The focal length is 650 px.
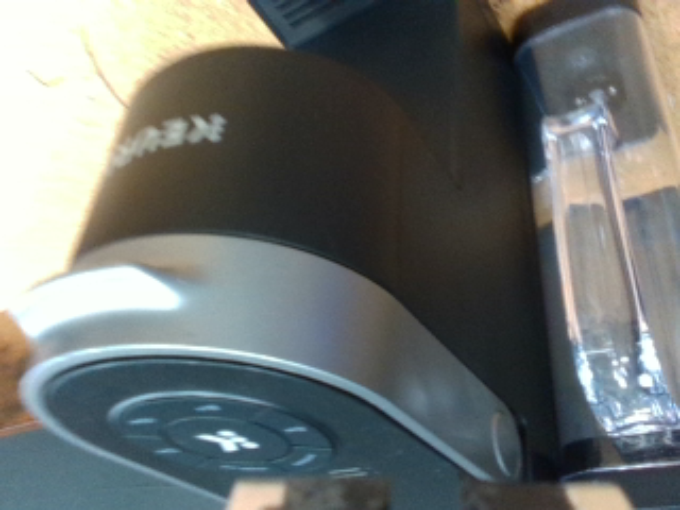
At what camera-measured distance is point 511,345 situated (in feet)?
0.858

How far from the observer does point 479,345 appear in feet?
0.769

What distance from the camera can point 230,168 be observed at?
184 millimetres

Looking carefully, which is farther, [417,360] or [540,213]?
[540,213]

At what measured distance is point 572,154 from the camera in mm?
283

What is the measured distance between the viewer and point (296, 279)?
16.9 centimetres

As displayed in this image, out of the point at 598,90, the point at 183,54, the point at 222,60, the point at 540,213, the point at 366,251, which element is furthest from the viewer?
the point at 183,54

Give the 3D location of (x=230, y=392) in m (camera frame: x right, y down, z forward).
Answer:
(-0.032, 0.036, 0.171)

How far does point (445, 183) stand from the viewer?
25.0 centimetres

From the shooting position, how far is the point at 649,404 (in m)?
0.234

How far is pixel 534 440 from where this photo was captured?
0.257 metres

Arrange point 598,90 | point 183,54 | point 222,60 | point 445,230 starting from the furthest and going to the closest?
point 183,54 → point 598,90 → point 445,230 → point 222,60

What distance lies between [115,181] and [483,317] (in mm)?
138

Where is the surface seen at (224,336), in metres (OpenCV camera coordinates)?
(-0.030, 0.020, 0.156)

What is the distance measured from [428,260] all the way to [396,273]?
25 millimetres

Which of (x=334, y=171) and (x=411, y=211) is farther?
(x=411, y=211)

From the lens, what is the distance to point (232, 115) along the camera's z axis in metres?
0.195

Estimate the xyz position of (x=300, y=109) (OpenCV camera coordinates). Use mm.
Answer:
(-16, -44, 200)

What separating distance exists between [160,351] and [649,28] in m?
0.390

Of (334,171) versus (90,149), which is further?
(90,149)

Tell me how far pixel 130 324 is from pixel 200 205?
0.125 ft

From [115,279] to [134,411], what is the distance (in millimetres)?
49

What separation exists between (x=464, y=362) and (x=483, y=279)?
47 millimetres
